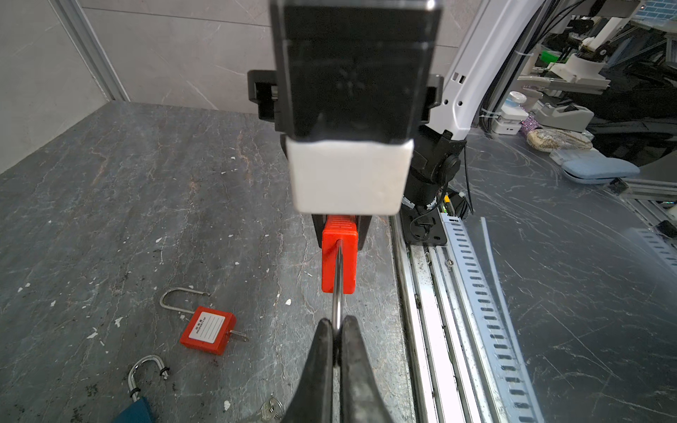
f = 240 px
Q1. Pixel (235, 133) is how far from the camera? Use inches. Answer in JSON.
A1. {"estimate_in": 22.5}

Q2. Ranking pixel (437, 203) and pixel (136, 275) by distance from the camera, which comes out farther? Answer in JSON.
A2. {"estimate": "pixel (437, 203)"}

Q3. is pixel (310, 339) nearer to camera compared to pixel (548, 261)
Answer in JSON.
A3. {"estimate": true}

